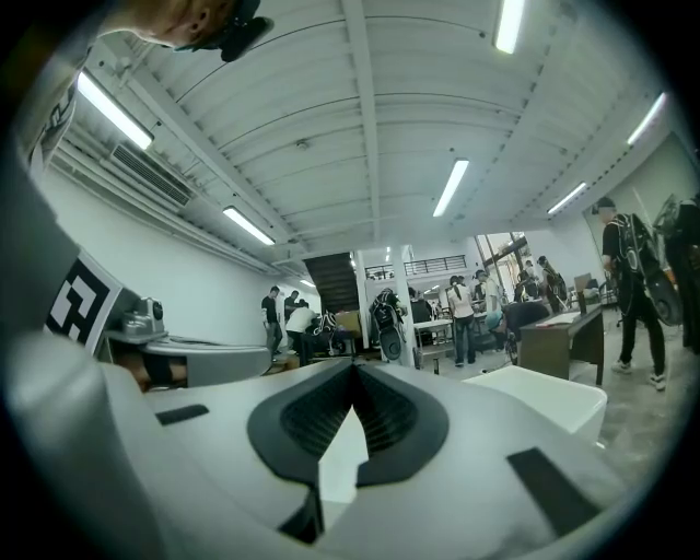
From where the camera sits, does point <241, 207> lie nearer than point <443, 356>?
Yes.
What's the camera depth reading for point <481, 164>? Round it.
173 cm.
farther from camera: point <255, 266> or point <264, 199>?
Point <255, 266>.
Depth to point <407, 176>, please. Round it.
206 cm.
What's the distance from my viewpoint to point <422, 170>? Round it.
193 cm.
